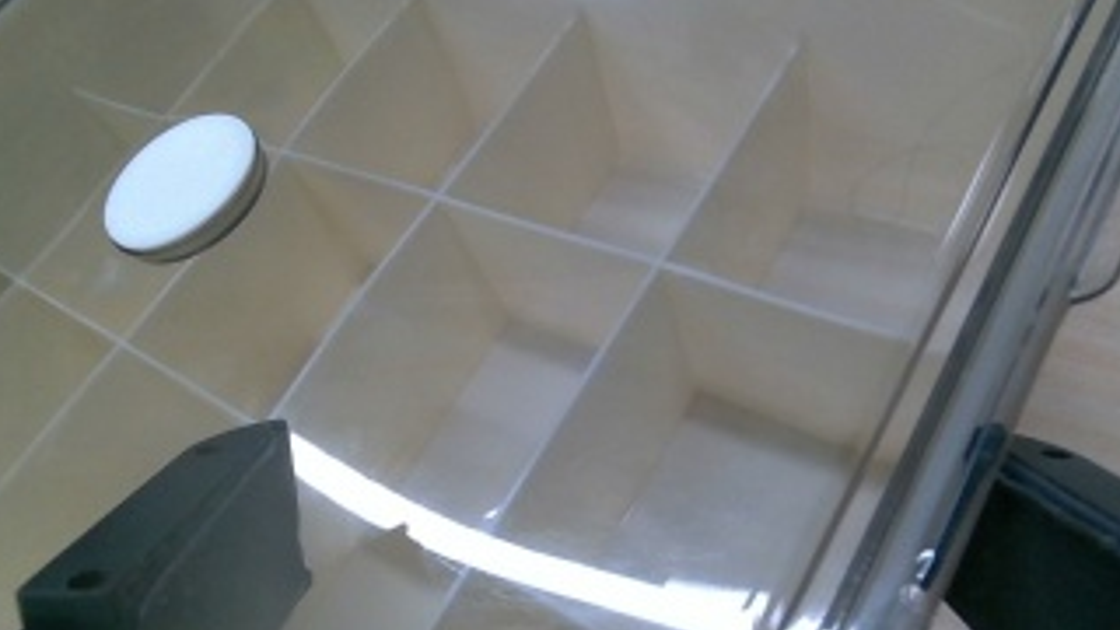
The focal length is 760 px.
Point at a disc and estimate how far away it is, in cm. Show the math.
Location: (180, 183)
Endpoints: (125, 250), (249, 126)
Apparent size = sqrt((249 - 125)^2 + (250 - 126)^2) = 175 px
Real size ≈ 3.3 cm
Depth = focal length * real size / apparent size = 760 * 3.3 / 175 = 14.3 cm
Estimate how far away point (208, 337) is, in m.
0.19
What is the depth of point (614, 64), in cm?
19.0
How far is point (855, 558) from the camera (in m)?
0.08
